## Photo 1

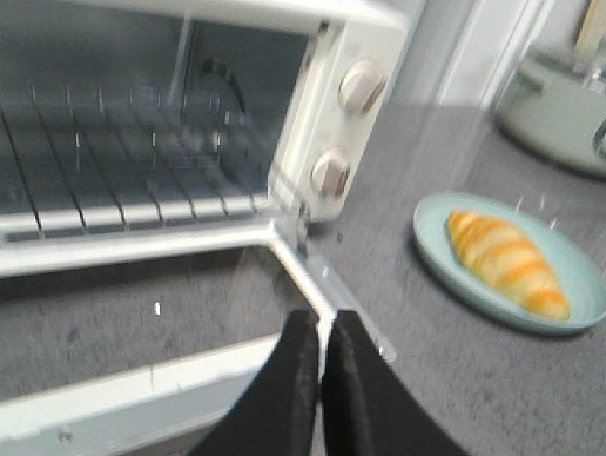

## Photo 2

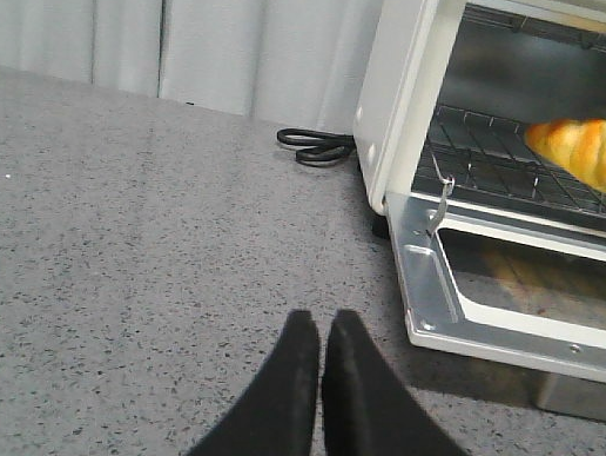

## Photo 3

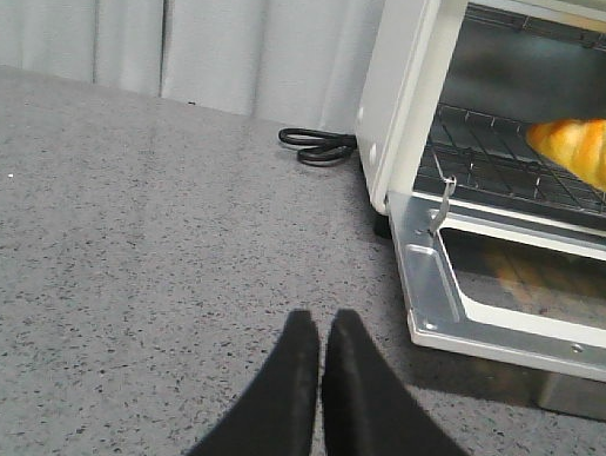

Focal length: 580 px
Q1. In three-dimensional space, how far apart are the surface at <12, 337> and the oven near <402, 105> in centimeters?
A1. 26.0 cm

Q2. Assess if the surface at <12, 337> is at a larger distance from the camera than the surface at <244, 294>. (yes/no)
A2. No.

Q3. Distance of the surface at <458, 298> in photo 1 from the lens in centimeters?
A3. About 51.9 cm from the camera.

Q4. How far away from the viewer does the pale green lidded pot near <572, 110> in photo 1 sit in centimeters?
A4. The depth is 83.2 cm.

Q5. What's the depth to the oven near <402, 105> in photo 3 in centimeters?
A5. Maybe 38.1 cm.

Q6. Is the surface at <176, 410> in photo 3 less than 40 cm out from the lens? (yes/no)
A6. Yes.

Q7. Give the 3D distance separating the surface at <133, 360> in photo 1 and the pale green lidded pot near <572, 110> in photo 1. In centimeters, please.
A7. Just about 72.8 cm.

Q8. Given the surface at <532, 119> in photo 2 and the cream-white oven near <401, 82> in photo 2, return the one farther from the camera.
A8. The surface at <532, 119> in photo 2 lies farther out.

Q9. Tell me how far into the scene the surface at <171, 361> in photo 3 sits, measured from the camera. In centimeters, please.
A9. About 27.3 cm from the camera.

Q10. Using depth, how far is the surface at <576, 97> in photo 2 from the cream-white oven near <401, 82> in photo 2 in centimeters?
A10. Somewhere around 29.8 cm.

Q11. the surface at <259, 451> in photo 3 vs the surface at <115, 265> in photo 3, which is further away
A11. the surface at <115, 265> in photo 3

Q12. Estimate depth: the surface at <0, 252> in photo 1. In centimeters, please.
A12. I'd estimate 35.1 cm.

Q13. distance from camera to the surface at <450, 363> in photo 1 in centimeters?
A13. Close to 44.6 cm.

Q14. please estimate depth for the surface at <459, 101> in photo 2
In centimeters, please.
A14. Its depth is about 59.3 cm.

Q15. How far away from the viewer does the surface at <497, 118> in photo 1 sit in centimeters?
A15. It's 97.7 cm away.

